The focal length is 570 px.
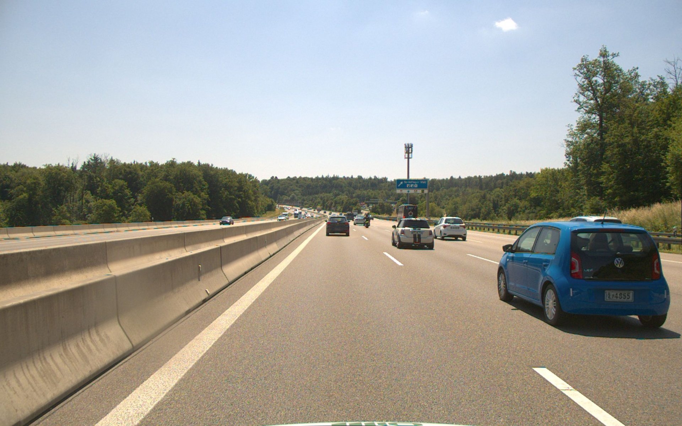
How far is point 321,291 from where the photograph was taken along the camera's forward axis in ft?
37.8

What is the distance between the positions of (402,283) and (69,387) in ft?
29.8

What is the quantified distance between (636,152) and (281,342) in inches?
2747

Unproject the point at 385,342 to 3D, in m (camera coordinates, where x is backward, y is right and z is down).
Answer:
(-6.95, 0.47, 1.53)

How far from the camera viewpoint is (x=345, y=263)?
18.2 meters

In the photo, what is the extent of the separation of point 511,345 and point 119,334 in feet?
14.7

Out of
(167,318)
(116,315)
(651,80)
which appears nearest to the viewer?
(116,315)

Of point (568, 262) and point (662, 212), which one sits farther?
point (662, 212)

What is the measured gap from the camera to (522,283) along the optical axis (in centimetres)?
978

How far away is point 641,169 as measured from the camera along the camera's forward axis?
2474 inches

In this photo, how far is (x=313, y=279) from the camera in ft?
44.4

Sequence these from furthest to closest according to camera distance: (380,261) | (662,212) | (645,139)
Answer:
1. (645,139)
2. (662,212)
3. (380,261)

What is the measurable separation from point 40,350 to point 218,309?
4729mm

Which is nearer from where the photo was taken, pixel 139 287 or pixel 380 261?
pixel 139 287

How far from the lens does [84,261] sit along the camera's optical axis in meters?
10.6

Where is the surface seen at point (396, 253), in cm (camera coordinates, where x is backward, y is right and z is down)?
(-2293, 202, 167)

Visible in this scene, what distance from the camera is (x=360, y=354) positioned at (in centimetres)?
634

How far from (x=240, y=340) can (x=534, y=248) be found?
4715mm

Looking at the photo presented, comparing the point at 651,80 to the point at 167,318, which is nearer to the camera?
the point at 167,318

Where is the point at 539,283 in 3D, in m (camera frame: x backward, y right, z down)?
(-8.84, 2.97, 1.09)

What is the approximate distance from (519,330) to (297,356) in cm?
330

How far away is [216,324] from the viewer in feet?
26.2

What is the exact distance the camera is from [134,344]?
627cm
